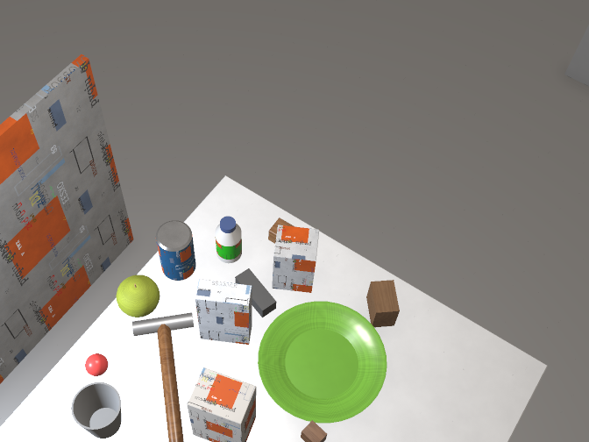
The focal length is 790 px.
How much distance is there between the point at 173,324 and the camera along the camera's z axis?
145.1 cm

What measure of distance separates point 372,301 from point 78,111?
77.9 cm

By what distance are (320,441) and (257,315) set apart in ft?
0.905

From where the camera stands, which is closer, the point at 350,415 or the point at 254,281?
the point at 350,415

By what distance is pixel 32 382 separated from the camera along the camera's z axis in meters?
2.058

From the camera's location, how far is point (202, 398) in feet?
4.062

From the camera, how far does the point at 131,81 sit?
2.615 metres

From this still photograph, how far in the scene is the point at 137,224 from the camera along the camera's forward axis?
2327mm

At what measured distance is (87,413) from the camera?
135.5cm

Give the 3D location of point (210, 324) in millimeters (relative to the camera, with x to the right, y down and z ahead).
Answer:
(-149, 183, 1401)

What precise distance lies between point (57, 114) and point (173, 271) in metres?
0.457

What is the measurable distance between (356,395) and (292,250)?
0.935ft

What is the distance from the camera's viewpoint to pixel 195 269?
60.63 inches

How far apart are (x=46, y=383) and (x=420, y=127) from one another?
156.3cm

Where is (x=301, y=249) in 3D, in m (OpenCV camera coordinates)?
(0.014, 0.052, 1.427)

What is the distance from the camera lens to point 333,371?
4.717 ft

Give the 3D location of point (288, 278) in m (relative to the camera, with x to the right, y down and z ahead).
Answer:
(-0.011, 0.108, 1.483)

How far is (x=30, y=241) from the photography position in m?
1.829

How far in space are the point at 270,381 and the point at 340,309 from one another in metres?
0.195
